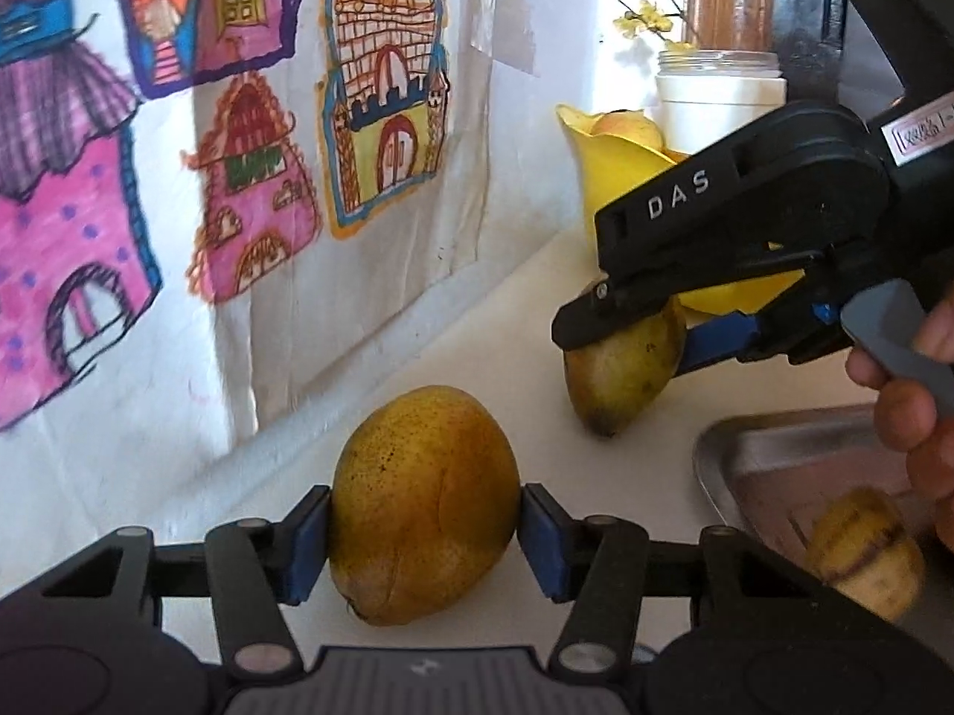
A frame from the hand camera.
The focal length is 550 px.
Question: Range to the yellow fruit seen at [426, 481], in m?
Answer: 0.127 metres.

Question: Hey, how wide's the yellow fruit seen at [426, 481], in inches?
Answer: Probably around 1.8 inches.

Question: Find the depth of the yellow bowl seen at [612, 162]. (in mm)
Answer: Estimated at 282 millimetres.

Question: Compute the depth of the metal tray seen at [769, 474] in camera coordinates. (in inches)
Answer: 7.8 inches.

